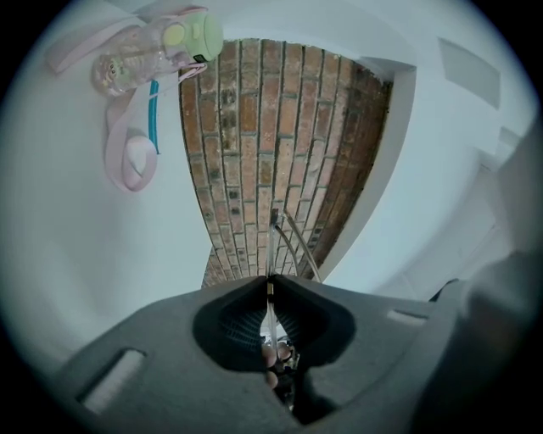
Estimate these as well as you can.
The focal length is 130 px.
the depth at pixel x=357, y=193?
0.548 m
How far does pixel x=158, y=275 sit from pixel x=155, y=198?
0.188 m
the depth at pixel x=173, y=289?
0.290 m
Pixel x=344, y=253 is how far from the camera?
0.647 m
What's the distance from my viewpoint to pixel x=228, y=102?
0.290 m
